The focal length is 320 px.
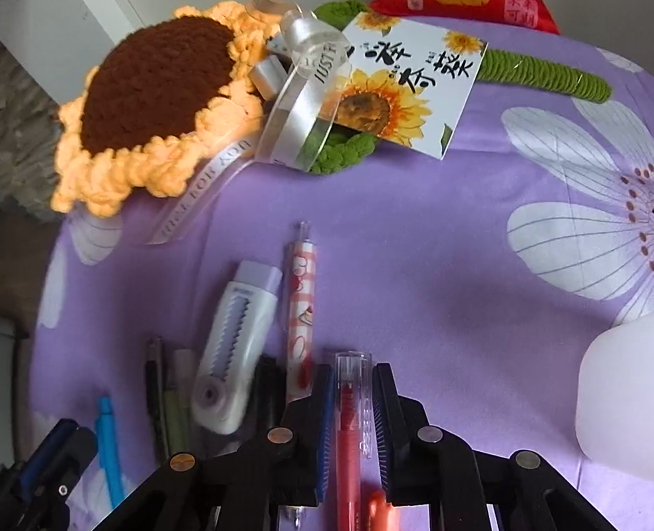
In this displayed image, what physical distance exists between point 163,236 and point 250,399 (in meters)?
0.10

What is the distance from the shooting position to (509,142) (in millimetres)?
152

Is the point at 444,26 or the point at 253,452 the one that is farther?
the point at 444,26

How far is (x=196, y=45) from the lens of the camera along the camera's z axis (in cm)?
15.5

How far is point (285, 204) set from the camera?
165mm

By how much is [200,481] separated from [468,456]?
65 mm

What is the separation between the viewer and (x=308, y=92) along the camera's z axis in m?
0.13

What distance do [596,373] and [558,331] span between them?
0.092ft

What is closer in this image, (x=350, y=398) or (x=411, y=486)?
(x=411, y=486)

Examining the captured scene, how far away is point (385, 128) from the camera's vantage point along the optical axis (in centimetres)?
14.2

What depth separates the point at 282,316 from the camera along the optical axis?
0.14 meters

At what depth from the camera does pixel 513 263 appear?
0.427ft

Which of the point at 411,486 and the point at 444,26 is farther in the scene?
the point at 444,26

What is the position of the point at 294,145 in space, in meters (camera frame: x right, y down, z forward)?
(-0.015, -0.054, 0.138)

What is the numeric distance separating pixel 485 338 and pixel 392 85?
134mm

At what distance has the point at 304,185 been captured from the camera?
0.17m

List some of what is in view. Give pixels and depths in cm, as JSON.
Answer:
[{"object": "crocheted sunflower", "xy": [145, 106], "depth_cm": 14.8}, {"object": "white correction tape", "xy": [234, 351], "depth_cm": 12.9}, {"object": "pink checked pen", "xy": [301, 310], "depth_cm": 13.7}, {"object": "sunflower card", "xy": [407, 85], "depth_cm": 14.8}, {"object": "red pen", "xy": [349, 445], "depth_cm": 10.8}]

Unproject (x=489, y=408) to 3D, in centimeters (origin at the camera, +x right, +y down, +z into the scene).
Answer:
(6.6, 5.8, 11.1)
